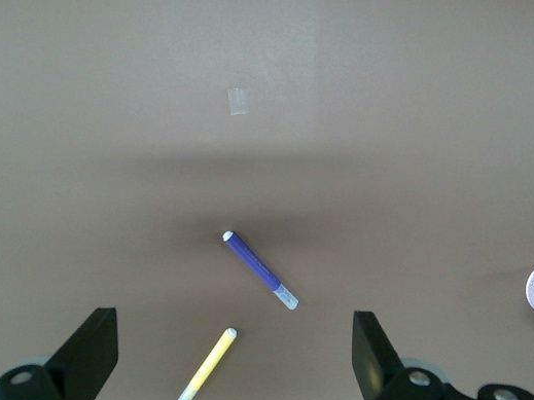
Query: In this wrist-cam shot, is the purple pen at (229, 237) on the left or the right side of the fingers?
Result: Easy: left.
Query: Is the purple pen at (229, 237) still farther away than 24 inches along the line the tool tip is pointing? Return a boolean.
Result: false
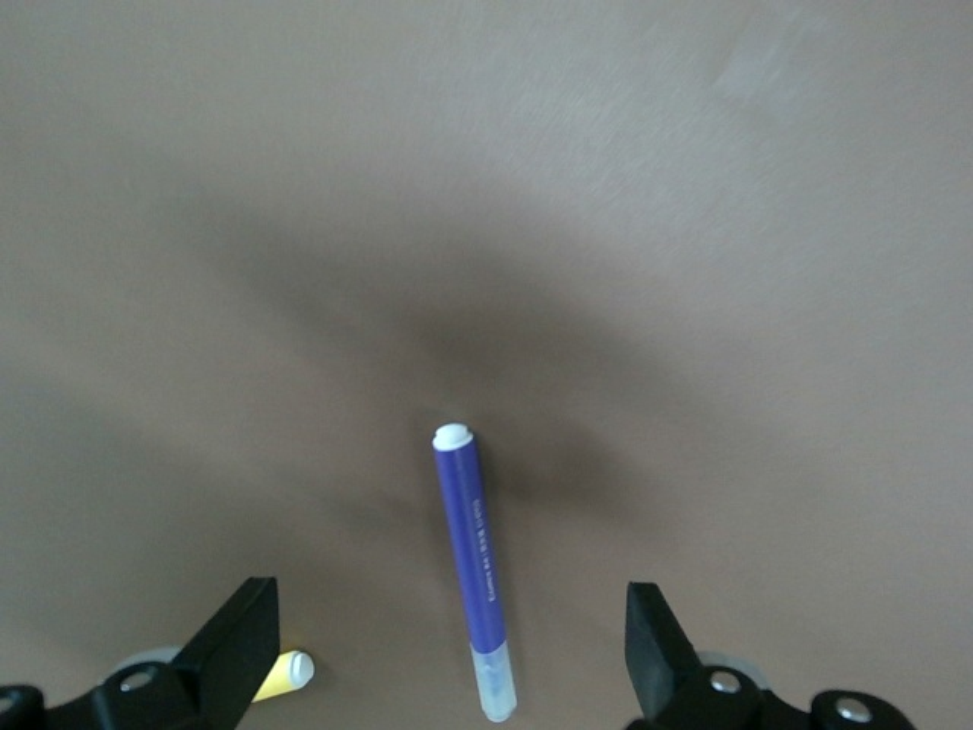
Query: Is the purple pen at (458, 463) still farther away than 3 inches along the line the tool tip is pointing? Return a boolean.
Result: false
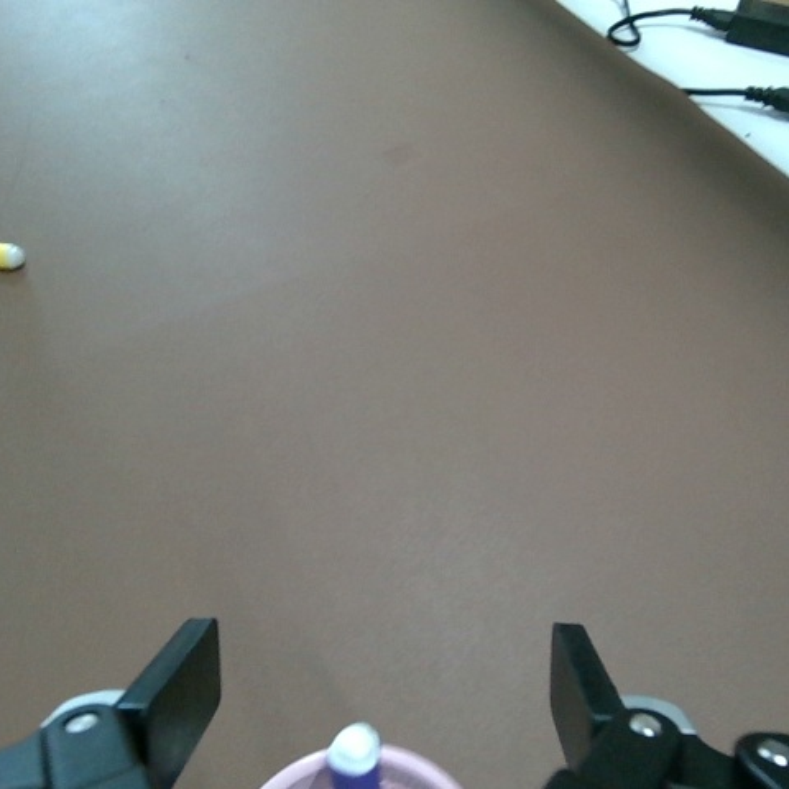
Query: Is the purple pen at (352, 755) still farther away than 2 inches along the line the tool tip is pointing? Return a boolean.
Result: true
